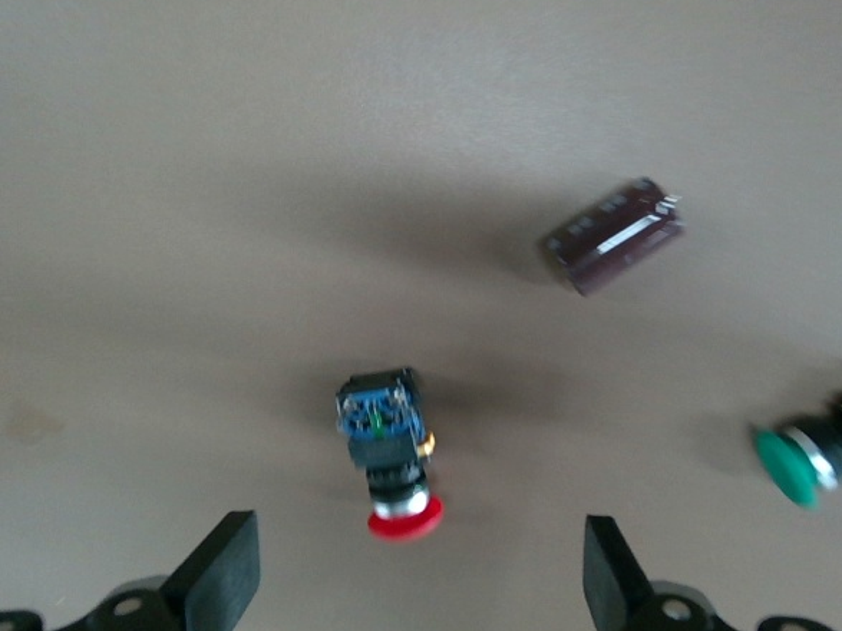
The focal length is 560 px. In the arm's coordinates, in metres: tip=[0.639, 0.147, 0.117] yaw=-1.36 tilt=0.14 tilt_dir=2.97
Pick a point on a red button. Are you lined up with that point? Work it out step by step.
Red button: pixel (386, 451)
Where the gripper would land: (451, 384)
Offset right in the image ≈ -0.030 m
Offset up in the image ≈ -0.023 m
Image right, in the arm's axes = (cos(yaw), sin(yaw)) = (cos(-1.36), sin(-1.36)) = (0.209, -0.978)
Image up, in the arm's axes = (-sin(yaw), cos(yaw)) = (0.978, 0.209)
Move = offset right × image right + offset up × image up = -0.030 × (0.209, -0.978) + (-0.023) × (0.978, 0.209) = (-0.029, 0.025) m
New position = tip + move = (0.639, 0.147) + (-0.029, 0.025) = (0.610, 0.172) m
Distance to move = √((-0.029)² + 0.025²) = 0.038 m
Lined up (within 0.02 m)? 0.038 ≥ 0.02, so no
